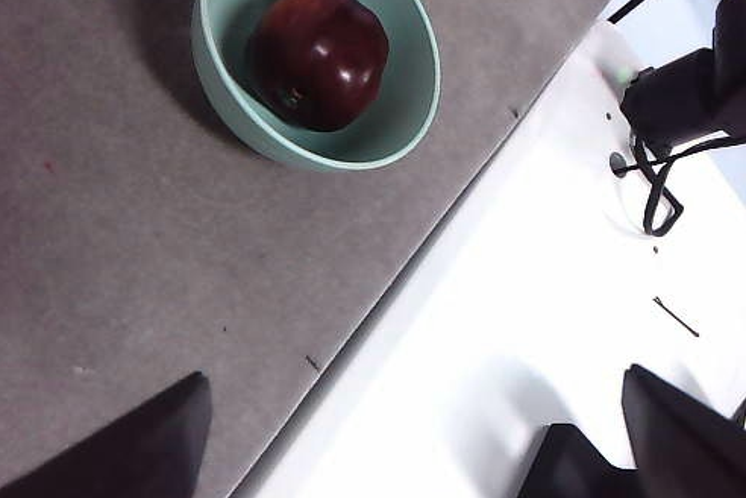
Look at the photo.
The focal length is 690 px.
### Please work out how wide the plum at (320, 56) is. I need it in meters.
0.062 m.

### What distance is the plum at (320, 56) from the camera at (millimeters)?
307 mm.

